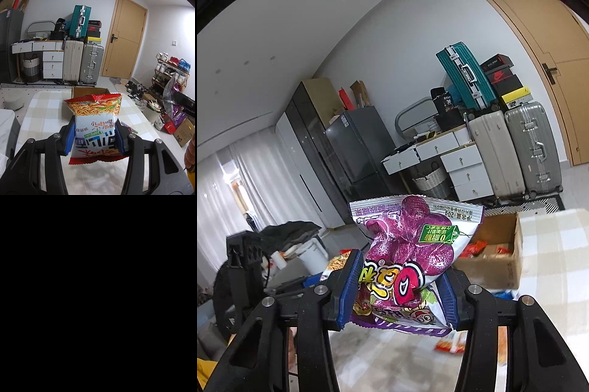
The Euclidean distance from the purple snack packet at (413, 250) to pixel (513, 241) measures 0.49 meters.
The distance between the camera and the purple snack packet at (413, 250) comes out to 0.10 meters.
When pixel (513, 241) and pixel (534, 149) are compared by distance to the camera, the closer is pixel (513, 241).
